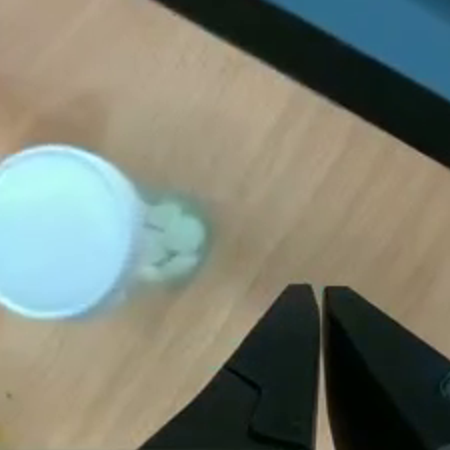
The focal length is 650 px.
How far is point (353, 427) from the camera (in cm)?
8.4
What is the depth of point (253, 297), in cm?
15.5
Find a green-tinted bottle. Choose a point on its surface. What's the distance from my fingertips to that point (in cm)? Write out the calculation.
Where the fingertips would meet: pixel (326, 322), depth: about 10.9 cm
Green-tinted bottle: pixel (55, 231), depth: about 10.8 cm
Ahead = object depth - fingertip depth = 10.8 - 10.9 = -0.1 cm
Right of the fingertips: about -4.5 cm
Down from the fingertips: about -1.5 cm
Distance = sqrt(ahead^2 + right^2 + down^2) = sqrt((-0.1)^2 + (-4.5)^2 + (-1.5)^2) = 4.7 cm
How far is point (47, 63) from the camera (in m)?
0.17
